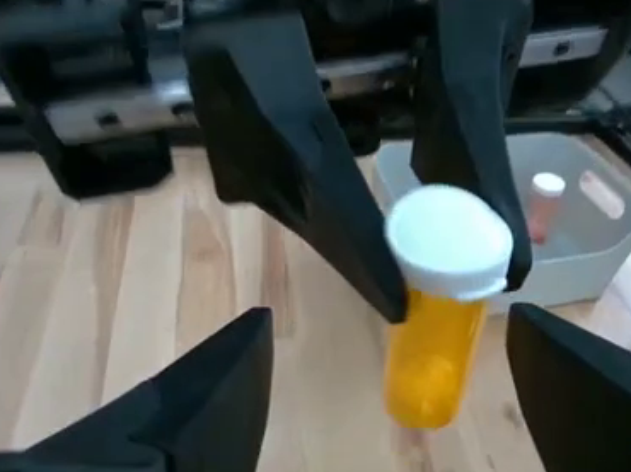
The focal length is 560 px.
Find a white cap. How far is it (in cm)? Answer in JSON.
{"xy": [449, 236], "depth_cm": 11.1}
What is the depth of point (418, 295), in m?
0.116
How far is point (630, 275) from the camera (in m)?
0.479
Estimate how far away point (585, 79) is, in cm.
19.6
